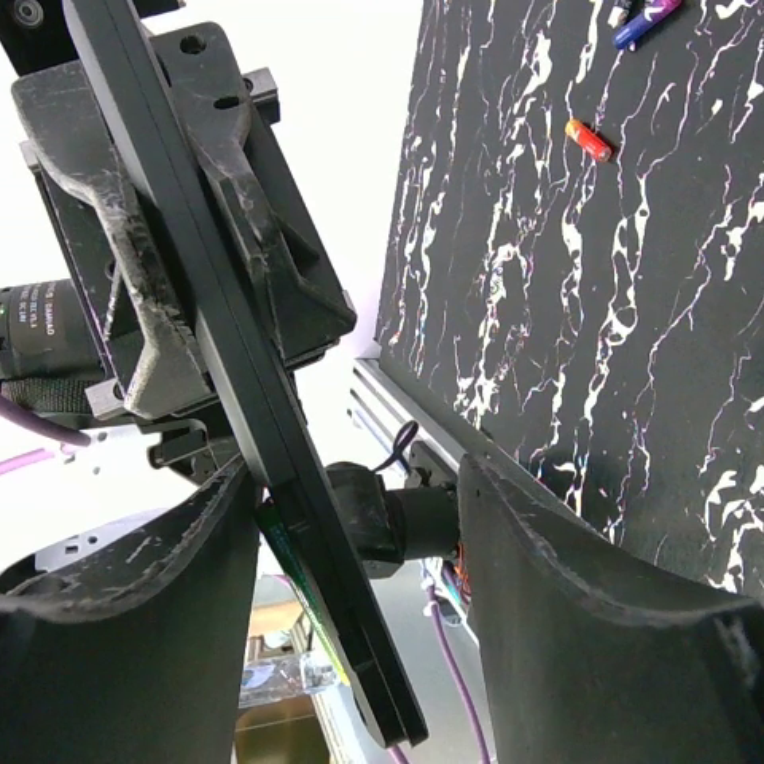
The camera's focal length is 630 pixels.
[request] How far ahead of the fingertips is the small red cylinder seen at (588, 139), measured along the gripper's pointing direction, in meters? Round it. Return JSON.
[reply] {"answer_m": 0.30}
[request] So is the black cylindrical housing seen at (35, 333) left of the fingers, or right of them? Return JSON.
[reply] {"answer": "left"}
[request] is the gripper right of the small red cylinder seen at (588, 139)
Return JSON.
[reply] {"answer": false}
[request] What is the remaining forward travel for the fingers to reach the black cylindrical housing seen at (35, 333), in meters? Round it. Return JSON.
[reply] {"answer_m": 0.09}
